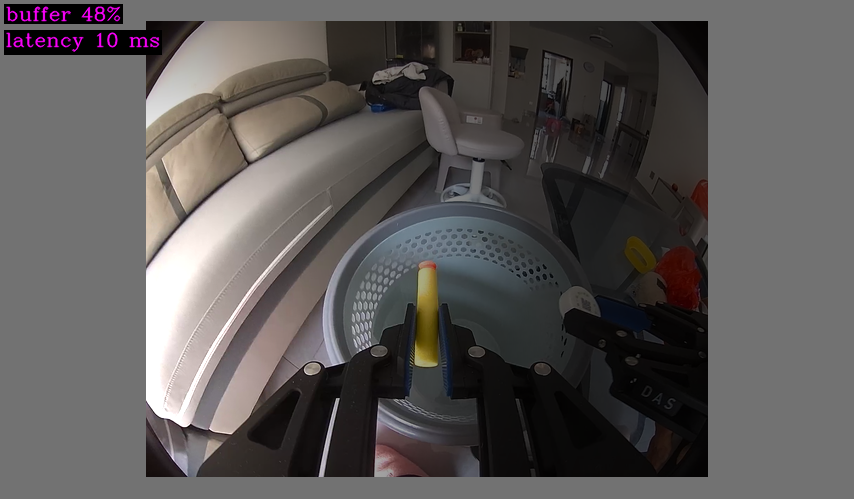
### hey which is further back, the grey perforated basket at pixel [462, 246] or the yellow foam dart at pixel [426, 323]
the grey perforated basket

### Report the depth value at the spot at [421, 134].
about 79.0 centimeters

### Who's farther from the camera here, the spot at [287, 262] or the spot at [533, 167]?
the spot at [533, 167]

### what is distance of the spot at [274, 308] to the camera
about 37.1 centimeters

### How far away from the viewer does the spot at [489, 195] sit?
about 94.9 centimeters

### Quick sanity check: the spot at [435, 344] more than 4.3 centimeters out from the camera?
yes

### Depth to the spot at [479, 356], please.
about 7.2 centimeters

